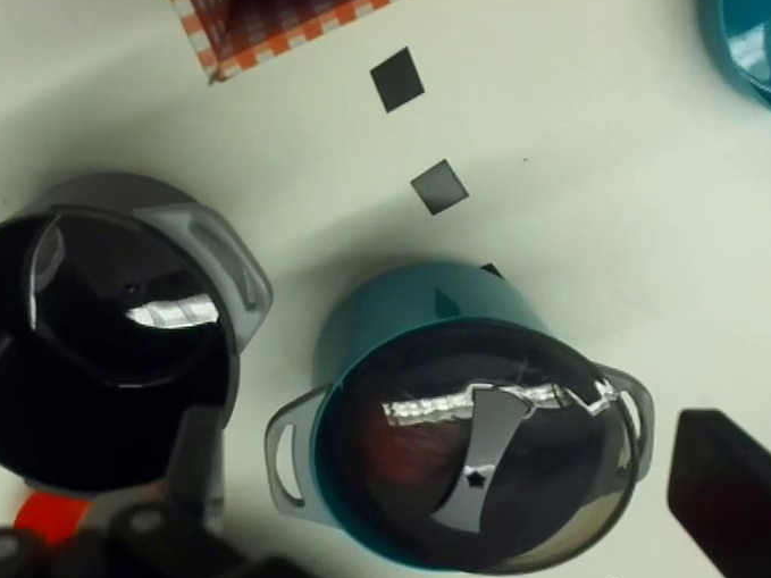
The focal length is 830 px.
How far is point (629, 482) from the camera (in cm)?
32.6
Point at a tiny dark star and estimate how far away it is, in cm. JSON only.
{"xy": [477, 480], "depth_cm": 31.2}
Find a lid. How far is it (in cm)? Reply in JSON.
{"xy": [449, 443], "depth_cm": 31.4}
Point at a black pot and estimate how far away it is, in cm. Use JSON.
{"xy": [78, 352], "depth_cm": 38.5}
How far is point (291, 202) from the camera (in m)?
0.364
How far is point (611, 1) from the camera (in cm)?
33.0
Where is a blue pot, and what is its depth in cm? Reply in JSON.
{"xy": [426, 301], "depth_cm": 32.0}
